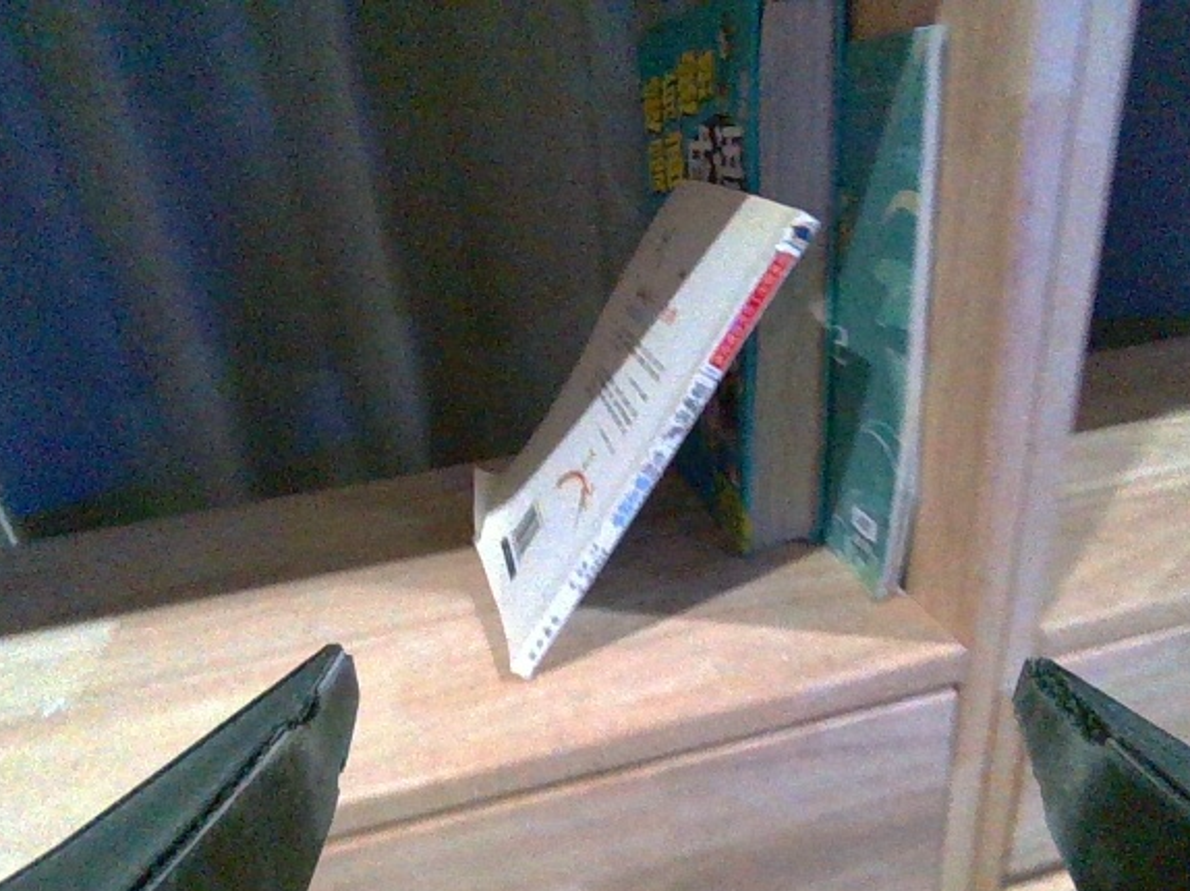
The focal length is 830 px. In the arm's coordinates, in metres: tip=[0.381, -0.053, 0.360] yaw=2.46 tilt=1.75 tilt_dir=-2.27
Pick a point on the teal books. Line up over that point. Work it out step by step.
Teal books: pixel (880, 371)
Going straight down, the gripper lands: below the picture
Error right in the picture ≈ 0.102 m
Error up in the picture ≈ 0.245 m
Picture right, in the arm's axes = (cos(yaw), sin(yaw)) = (cos(2.46), sin(2.46)) = (-0.777, 0.630)
Picture up, in the arm's axes = (-sin(yaw), cos(yaw)) = (-0.630, -0.777)
Move = error right × picture right + error up × picture up = 0.102 × (-0.777, 0.630) + 0.245 × (-0.630, -0.777) = (-0.234, -0.126) m
Target = tip + move = (0.381, -0.053) + (-0.234, -0.126) = (0.147, -0.179) m
Distance to move = √((-0.234)² + (-0.126)²) = 0.266 m
Lined up to begin with (within 0.02 m)? 0.266 ≥ 0.02, so no
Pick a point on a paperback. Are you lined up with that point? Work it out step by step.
Paperback: pixel (639, 415)
Going straight down, the gripper lands: below the picture
Error right in the picture ≈ 0.003 m
Error up in the picture ≈ 0.231 m
Picture right, in the arm's axes = (cos(yaw), sin(yaw)) = (cos(2.46), sin(2.46)) = (-0.777, 0.630)
Picture up, in the arm's axes = (-sin(yaw), cos(yaw)) = (-0.630, -0.777)
Move = error right × picture right + error up × picture up = 0.003 × (-0.777, 0.630) + 0.231 × (-0.630, -0.777) = (-0.148, -0.178) m
Target = tip + move = (0.381, -0.053) + (-0.148, -0.178) = (0.233, -0.231) m
Distance to move = √((-0.148)² + (-0.178)²) = 0.231 m
Lined up (within 0.02 m)? 0.231 ≥ 0.02, so no
